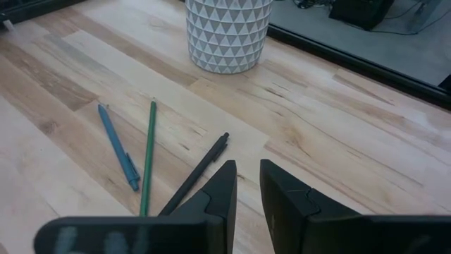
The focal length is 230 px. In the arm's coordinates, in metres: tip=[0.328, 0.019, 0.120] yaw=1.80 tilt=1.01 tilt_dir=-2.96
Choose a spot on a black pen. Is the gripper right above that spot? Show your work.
Black pen: pixel (197, 176)
Going straight down, the gripper lands at: (224, 235)
Gap right in the picture ≈ -0.031 m
Gap up in the picture ≈ 0.062 m
Picture right, in the arm's axes = (cos(yaw), sin(yaw)) = (cos(1.80), sin(1.80)) = (-0.227, 0.974)
Picture up, in the arm's axes = (-sin(yaw), cos(yaw)) = (-0.974, -0.227)
Move = gap right * picture right + gap up * picture up = -0.031 * (-0.227, 0.974) + 0.062 * (-0.974, -0.227) = (-0.053, -0.044) m
Goal = tip + move = (0.328, 0.019) + (-0.053, -0.044) = (0.275, -0.025) m
Length of the move = sqrt((-0.053)^2 + (-0.044)^2) = 0.069 m
Lined up (within 0.02 m)? 0.069 >= 0.02, so no
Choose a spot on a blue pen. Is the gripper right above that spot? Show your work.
Blue pen: pixel (118, 147)
Going straight down, the gripper lands at: (224, 235)
Gap right in the picture ≈ -0.129 m
Gap up in the picture ≈ 0.096 m
Picture right, in the arm's axes = (cos(yaw), sin(yaw)) = (cos(1.80), sin(1.80)) = (-0.227, 0.974)
Picture up, in the arm's axes = (-sin(yaw), cos(yaw)) = (-0.974, -0.227)
Move = gap right * picture right + gap up * picture up = -0.129 * (-0.227, 0.974) + 0.096 * (-0.974, -0.227) = (-0.064, -0.147) m
Goal = tip + move = (0.328, 0.019) + (-0.064, -0.147) = (0.264, -0.128) m
Length of the move = sqrt((-0.064)^2 + (-0.147)^2) = 0.160 m
Lined up (within 0.02 m)? 0.160 >= 0.02, so no
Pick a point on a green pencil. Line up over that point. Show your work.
Green pencil: pixel (146, 159)
Going straight down, the gripper lands at: (224, 235)
Gap right in the picture ≈ -0.093 m
Gap up in the picture ≈ 0.082 m
Picture right, in the arm's axes = (cos(yaw), sin(yaw)) = (cos(1.80), sin(1.80)) = (-0.227, 0.974)
Picture up, in the arm's axes = (-sin(yaw), cos(yaw)) = (-0.974, -0.227)
Move = gap right * picture right + gap up * picture up = -0.093 * (-0.227, 0.974) + 0.082 * (-0.974, -0.227) = (-0.059, -0.109) m
Goal = tip + move = (0.328, 0.019) + (-0.059, -0.109) = (0.269, -0.090) m
Length of the move = sqrt((-0.059)^2 + (-0.109)^2) = 0.124 m
Lined up already (within 0.02 m)? 0.124 >= 0.02, so no
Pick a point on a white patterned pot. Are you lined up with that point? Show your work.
White patterned pot: pixel (227, 32)
Going straight down, the gripper lands at: (224, 235)
Gap right in the picture ≈ -0.003 m
Gap up in the picture ≈ 0.251 m
Picture right, in the arm's axes = (cos(yaw), sin(yaw)) = (cos(1.80), sin(1.80)) = (-0.227, 0.974)
Picture up, in the arm's axes = (-sin(yaw), cos(yaw)) = (-0.974, -0.227)
Move = gap right * picture right + gap up * picture up = -0.003 * (-0.227, 0.974) + 0.251 * (-0.974, -0.227) = (-0.244, -0.060) m
Goal = tip + move = (0.328, 0.019) + (-0.244, -0.060) = (0.084, -0.041) m
Length of the move = sqrt((-0.244)^2 + (-0.060)^2) = 0.251 m
Lined up (within 0.02 m)? 0.251 >= 0.02, so no
